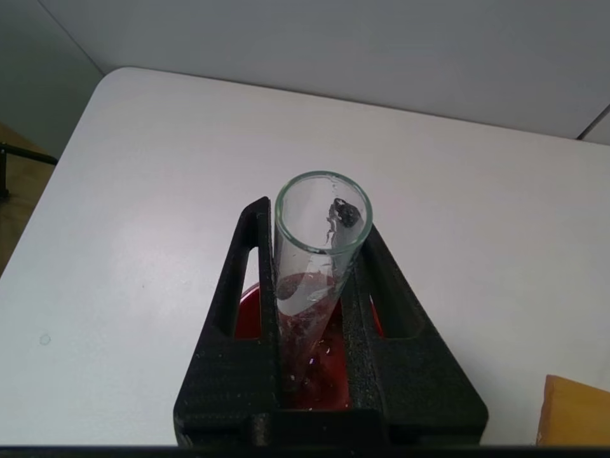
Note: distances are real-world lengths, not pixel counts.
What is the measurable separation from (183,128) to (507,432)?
0.315 m

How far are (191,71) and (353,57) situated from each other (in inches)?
6.05

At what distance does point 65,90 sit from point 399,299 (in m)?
0.526

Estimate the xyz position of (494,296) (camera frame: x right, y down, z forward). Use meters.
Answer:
(0.119, 0.043, 0.272)

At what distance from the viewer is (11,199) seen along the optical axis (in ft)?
4.193

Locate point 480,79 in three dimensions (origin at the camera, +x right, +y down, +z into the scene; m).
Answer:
(0.110, -0.094, 0.267)

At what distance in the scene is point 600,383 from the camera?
9.82 inches

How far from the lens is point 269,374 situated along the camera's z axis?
0.250 feet

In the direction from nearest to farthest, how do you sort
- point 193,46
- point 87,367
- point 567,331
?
point 567,331 < point 87,367 < point 193,46

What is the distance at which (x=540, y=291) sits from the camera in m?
0.270

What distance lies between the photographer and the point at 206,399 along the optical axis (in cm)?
7.2

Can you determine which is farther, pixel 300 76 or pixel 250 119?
pixel 250 119

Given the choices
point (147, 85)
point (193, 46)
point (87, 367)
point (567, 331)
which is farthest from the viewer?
point (147, 85)

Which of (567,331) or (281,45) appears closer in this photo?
(567,331)

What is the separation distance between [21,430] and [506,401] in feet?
1.066

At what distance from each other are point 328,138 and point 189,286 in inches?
6.11

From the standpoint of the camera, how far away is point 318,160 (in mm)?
317

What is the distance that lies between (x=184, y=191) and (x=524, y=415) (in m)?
0.273

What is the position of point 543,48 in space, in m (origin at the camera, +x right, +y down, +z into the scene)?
(0.128, -0.097, 0.231)

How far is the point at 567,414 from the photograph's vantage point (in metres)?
0.236

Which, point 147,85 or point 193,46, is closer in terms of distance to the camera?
point 193,46

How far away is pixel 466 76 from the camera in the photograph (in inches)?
10.55

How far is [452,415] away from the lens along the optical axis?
0.228 feet
